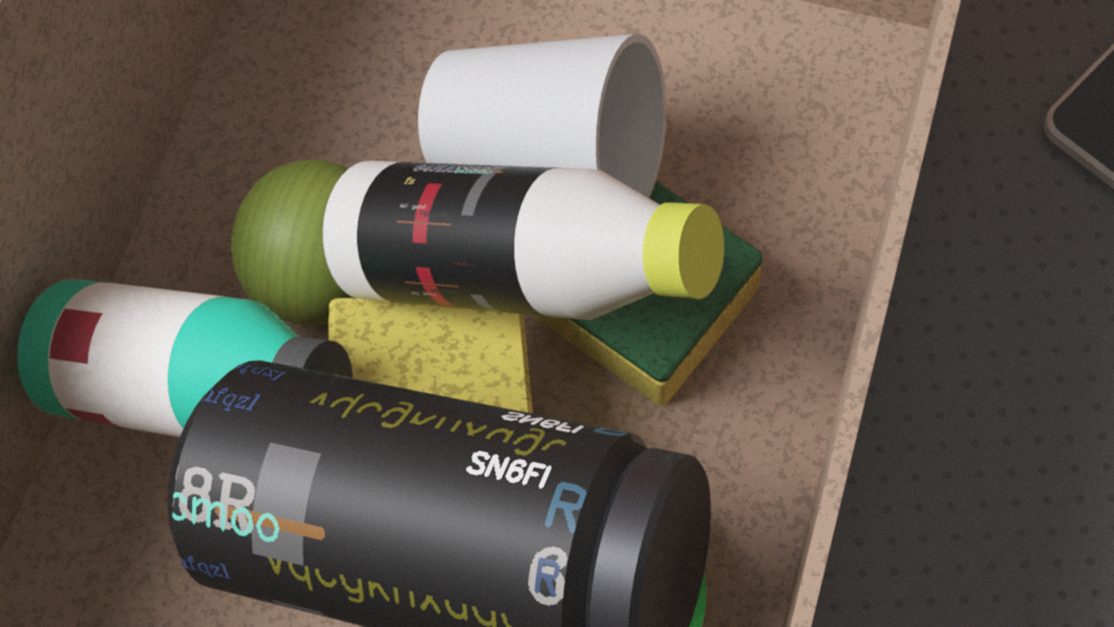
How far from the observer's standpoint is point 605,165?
0.694 m

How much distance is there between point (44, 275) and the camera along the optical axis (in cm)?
66.1

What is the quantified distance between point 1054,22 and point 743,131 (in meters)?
0.140

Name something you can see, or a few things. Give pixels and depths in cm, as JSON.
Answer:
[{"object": "jar", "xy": [431, 508], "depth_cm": 49.6}]

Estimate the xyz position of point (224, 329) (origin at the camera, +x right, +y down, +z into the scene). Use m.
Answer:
(-0.111, 0.005, 0.604)

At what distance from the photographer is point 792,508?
2.213ft

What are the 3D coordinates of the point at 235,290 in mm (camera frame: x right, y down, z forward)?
(-128, -9, 720)

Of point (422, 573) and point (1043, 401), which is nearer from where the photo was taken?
point (422, 573)

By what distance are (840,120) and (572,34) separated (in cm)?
11.8

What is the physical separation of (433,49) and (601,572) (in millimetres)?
337

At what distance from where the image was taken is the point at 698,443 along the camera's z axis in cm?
68.6

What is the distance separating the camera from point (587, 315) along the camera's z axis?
59.2cm

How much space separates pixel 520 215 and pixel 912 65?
0.777 feet

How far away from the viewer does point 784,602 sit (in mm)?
661

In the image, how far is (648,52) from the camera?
2.203 ft

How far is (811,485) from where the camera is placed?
0.678 m

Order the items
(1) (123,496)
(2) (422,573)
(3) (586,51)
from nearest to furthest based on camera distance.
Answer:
1. (2) (422,573)
2. (3) (586,51)
3. (1) (123,496)

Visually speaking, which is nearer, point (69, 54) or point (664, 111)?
point (69, 54)
